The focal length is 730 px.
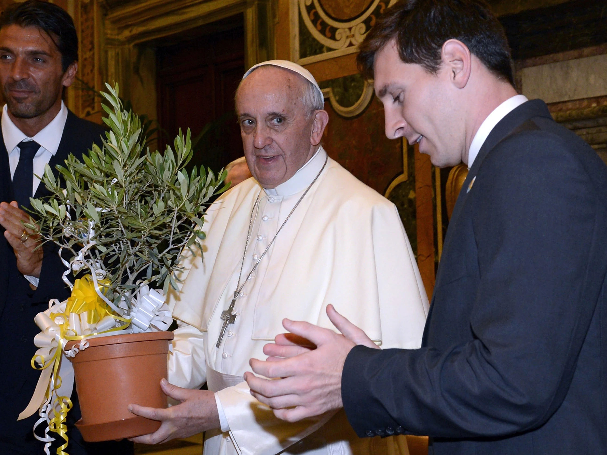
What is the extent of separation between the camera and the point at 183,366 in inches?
93.8

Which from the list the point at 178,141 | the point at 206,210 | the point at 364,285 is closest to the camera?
the point at 178,141

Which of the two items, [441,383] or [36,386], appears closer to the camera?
[441,383]

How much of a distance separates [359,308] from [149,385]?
26.4 inches

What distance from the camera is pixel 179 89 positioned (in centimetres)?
777

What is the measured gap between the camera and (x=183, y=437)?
73.6 inches

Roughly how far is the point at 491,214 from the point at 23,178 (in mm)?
1810

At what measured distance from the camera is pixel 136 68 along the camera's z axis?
7634 mm

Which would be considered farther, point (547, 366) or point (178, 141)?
point (178, 141)

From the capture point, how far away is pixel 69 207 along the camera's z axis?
177 cm

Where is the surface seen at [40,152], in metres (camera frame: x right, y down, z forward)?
(-0.93, -0.27, 2.53)

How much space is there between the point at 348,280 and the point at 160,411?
27.4 inches

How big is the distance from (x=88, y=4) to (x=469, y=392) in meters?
7.57

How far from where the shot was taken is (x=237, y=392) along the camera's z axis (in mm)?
1998

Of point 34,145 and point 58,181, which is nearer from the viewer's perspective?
point 58,181

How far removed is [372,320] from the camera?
6.81 feet

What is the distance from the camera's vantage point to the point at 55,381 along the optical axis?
1.72 meters

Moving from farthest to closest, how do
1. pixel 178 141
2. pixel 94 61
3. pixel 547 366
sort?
1. pixel 94 61
2. pixel 178 141
3. pixel 547 366

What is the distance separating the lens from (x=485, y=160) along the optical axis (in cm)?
127

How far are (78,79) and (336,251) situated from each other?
5163 millimetres

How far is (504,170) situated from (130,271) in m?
1.00

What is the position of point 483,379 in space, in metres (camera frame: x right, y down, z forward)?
(0.28, 0.24, 1.15)

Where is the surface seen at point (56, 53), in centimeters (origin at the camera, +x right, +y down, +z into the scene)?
(-91, -64, 262)
